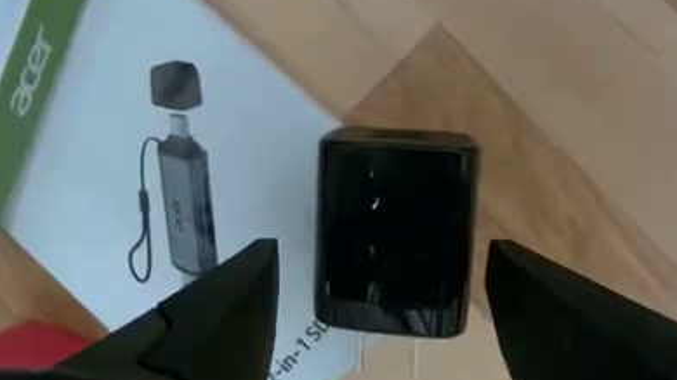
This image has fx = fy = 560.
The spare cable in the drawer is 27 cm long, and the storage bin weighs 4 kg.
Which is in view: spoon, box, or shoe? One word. Box
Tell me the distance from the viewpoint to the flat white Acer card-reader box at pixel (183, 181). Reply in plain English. I'd say 14.5 cm.
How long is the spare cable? 27 cm
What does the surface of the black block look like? It is smooth and glossy, with small light reflections.
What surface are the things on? They are on a wooden surface.
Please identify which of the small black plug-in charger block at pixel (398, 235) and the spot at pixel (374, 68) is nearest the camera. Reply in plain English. The small black plug-in charger block at pixel (398, 235) is in front.
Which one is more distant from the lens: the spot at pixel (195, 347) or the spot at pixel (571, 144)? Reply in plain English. The spot at pixel (571, 144) is further.
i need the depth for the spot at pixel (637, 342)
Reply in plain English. Somewhere near 6.6 cm.
